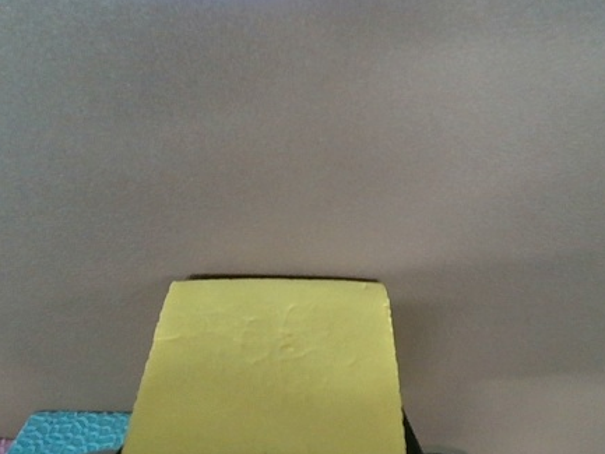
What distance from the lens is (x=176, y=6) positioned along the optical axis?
4.94 inches

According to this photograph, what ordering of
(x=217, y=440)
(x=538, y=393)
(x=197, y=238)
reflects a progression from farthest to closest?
1. (x=538, y=393)
2. (x=197, y=238)
3. (x=217, y=440)

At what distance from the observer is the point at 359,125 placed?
0.447 feet

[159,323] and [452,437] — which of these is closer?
[159,323]

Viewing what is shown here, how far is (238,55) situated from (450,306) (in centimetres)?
9.5

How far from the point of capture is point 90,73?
0.14 m

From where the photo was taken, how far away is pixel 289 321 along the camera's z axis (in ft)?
0.46

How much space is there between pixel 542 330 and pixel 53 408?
0.563 feet

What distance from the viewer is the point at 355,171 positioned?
0.467 feet

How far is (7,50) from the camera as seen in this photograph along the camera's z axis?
0.439ft

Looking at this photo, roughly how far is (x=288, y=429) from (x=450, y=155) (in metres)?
0.08

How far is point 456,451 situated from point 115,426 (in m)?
0.13

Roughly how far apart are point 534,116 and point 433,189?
0.03 metres

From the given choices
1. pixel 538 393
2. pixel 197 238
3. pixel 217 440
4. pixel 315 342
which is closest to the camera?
pixel 217 440

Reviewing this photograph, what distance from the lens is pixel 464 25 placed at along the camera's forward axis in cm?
12.3

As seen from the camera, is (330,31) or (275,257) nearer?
(330,31)

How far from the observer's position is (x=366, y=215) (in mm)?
149

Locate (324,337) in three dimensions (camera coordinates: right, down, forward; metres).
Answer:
(0.006, 0.028, 0.136)

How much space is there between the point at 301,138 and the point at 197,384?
0.07 m

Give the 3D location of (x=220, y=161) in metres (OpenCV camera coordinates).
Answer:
(-0.022, -0.017, 0.144)

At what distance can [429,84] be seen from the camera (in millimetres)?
130

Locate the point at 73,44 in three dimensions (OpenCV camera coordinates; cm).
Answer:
(-5.6, -4.5, 13.2)

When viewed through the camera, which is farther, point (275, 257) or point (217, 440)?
point (275, 257)
